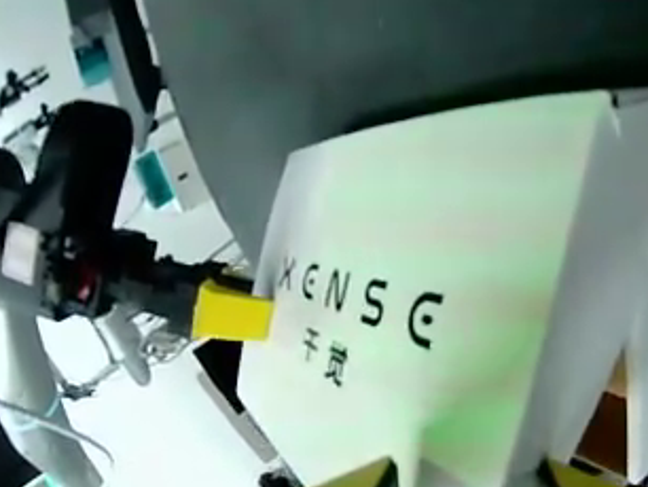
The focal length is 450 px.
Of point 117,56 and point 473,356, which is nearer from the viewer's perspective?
point 473,356

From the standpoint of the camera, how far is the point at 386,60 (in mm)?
202

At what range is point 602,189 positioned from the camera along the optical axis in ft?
0.268

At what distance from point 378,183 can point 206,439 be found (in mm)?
3571

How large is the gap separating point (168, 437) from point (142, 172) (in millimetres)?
1935

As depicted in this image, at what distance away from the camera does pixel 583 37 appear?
0.111 metres

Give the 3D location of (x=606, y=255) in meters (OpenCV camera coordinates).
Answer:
(0.063, 0.002, 0.086)

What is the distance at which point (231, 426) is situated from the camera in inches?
129.97

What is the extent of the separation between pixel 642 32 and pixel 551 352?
0.314 feet

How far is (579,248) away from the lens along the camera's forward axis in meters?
0.082

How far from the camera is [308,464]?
16.5cm

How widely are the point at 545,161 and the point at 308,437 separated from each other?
135 mm

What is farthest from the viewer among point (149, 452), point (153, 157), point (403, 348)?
point (149, 452)

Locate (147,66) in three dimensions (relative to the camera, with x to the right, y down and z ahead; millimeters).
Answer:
(-550, -510, 1163)

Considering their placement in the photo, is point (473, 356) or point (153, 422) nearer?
point (473, 356)

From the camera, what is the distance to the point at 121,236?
0.802 ft

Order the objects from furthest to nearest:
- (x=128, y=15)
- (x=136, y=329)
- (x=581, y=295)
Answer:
1. (x=136, y=329)
2. (x=128, y=15)
3. (x=581, y=295)

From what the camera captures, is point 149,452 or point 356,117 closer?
point 356,117

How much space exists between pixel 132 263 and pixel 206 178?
0.535 meters

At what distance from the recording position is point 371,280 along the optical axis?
14.2cm

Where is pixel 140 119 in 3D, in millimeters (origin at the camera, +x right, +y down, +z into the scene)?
(-618, -401, 1327)

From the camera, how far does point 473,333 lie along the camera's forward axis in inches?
3.91

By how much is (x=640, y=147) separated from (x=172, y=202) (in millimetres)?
2916
